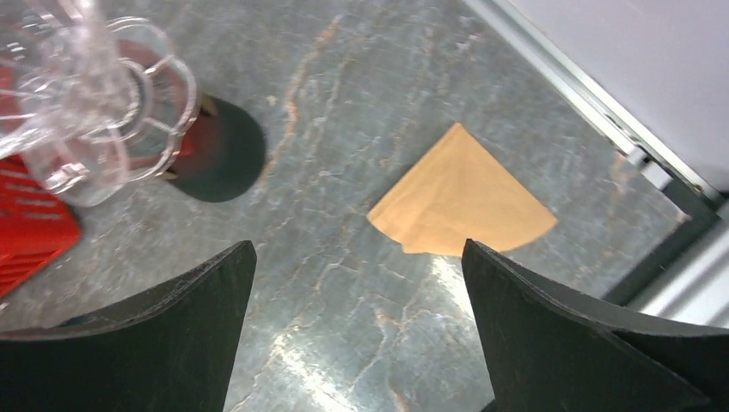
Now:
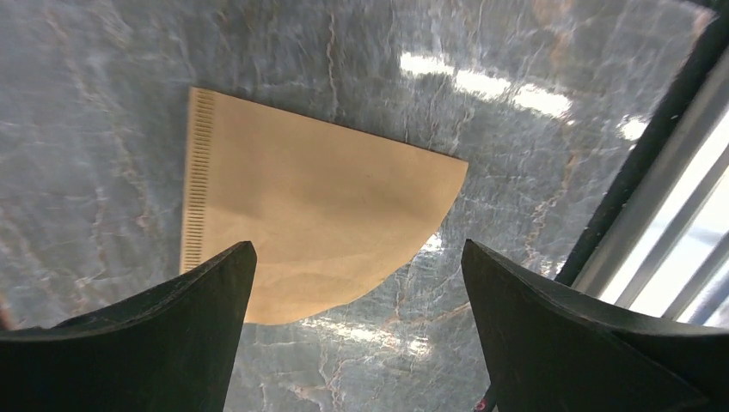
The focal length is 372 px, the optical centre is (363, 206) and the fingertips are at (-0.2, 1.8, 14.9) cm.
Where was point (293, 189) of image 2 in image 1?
[471, 185]
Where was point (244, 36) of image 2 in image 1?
[489, 117]
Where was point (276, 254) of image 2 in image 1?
[442, 210]
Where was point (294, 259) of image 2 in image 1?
[452, 217]
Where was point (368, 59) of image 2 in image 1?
[533, 153]
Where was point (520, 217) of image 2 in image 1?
[570, 268]
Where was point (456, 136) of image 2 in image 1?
[556, 207]
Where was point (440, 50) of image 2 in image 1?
[565, 167]
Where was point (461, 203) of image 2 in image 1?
[542, 243]
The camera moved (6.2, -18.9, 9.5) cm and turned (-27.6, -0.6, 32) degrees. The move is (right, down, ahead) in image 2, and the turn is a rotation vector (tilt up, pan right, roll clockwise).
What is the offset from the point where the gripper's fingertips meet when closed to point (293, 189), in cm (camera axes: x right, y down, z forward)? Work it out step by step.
Match in image 1: (471, 185)
Lens distortion: small
With the camera's turn undone = (471, 185) rotated by (27.6, 0.6, -32) degrees = (408, -79)
Parallax in y = -79 - 189 = -268 px
Pixels from centre = -79 - 206 = -285 px
Depth = (focal length * move down - pixels from centre * move ahead) / parallax = (372 * (-18.9) - (-285) * 9.5) / (-268) = (-7030.8 - (-2707.5)) / (-268) = -4323.3 / (-268) = 16.1 cm
Right of the camera = (x - centre x) * depth / focal length = (293 - 363) * 16.1 / 372 = -3.0 cm
Down from the camera = (y - centre y) * depth / focal length = (189 - 206) * 16.1 / 372 = -0.7 cm
Offset = (right, down, depth) - fingertips = (-3.0, -0.7, 16.1) - (-0.2, 1.8, 14.9) = (-2.8, -2.5, 1.2) cm
Would closing now pinch that exact spot? no
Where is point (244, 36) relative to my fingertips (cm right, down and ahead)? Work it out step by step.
Match in image 1: (489, 117)
Lens distortion: small
With the camera's turn undone = (489, 117) rotated by (27.6, 0.6, -32) degrees = (387, -193)
Parallax in y = -193 - 36 = -229 px
Pixels from centre = -193 - 206 = -399 px
Depth = (focal length * move down - pixels from centre * move ahead) / parallax = (372 * (-18.9) - (-399) * 9.5) / (-229) = (-7030.8 - (-3790.5)) / (-229) = -3240.3 / (-229) = 14.1 cm
Right of the camera = (x - centre x) * depth / focal length = (244 - 363) * 14.1 / 372 = -4.5 cm
Down from the camera = (y - centre y) * depth / focal length = (36 - 206) * 14.1 / 372 = -6.4 cm
Offset = (right, down, depth) - fingertips = (-4.5, -6.4, 14.1) - (-0.2, 1.8, 14.9) = (-4.3, -8.2, -0.8) cm
Would closing now pinch that exact spot? no
